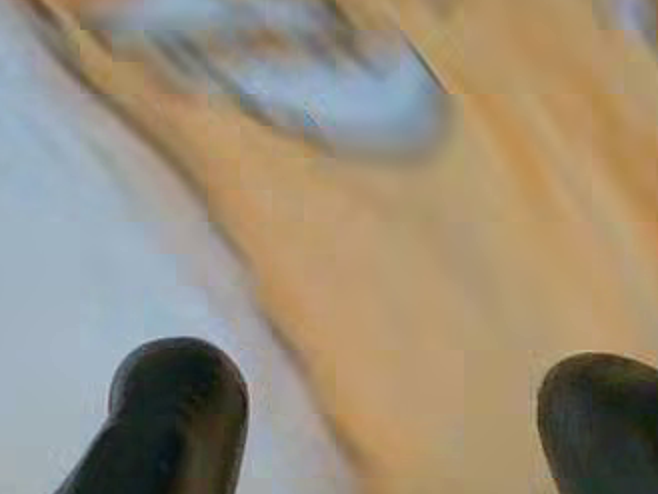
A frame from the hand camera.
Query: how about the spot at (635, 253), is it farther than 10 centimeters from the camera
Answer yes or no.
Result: yes
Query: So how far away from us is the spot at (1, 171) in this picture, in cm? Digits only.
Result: 34.9
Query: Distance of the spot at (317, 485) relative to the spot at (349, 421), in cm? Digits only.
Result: 2.3
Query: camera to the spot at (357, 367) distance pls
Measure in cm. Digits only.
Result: 26.5
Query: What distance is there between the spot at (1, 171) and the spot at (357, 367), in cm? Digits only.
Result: 18.4
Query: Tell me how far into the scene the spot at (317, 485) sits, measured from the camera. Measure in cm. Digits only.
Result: 24.3
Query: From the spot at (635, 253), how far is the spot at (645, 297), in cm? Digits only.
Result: 2.2
